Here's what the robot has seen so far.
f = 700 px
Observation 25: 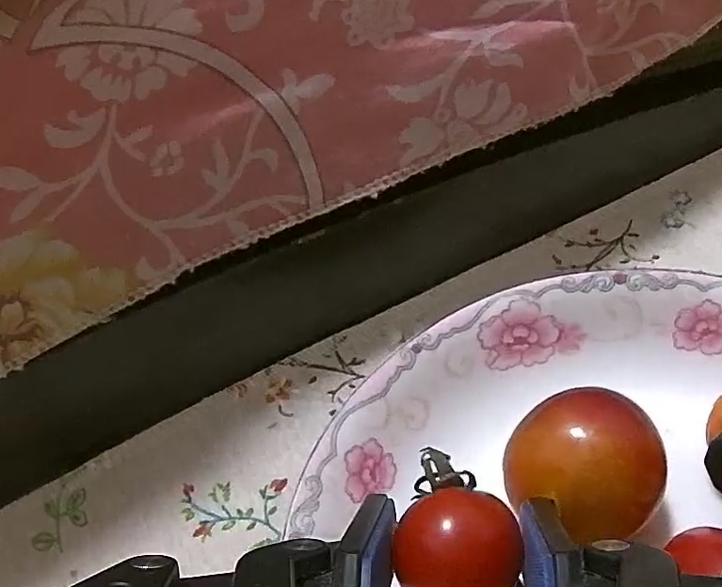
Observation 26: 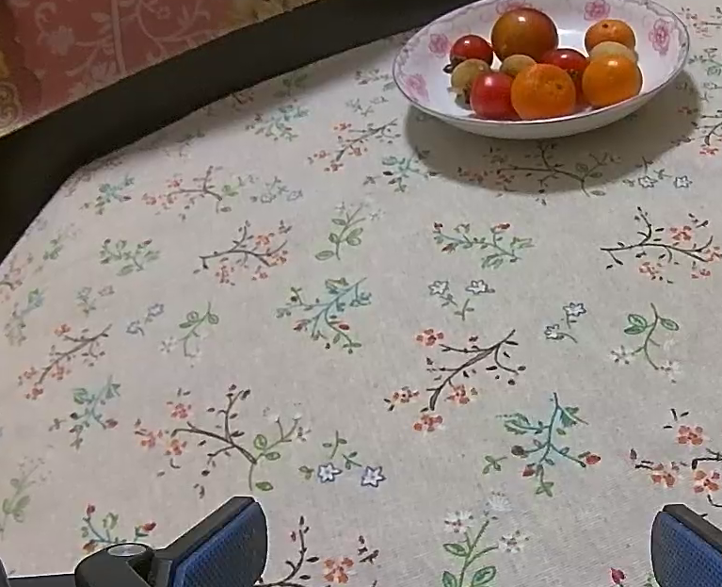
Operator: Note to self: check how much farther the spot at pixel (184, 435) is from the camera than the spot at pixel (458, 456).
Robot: Approx. 4.4 centimetres.
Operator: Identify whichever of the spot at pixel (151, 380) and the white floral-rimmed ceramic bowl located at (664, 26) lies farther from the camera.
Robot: The white floral-rimmed ceramic bowl located at (664, 26).
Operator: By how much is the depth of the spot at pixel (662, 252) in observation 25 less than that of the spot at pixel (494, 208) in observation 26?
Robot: 9.4 centimetres.
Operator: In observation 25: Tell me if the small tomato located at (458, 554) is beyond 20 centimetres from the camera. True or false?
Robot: False.
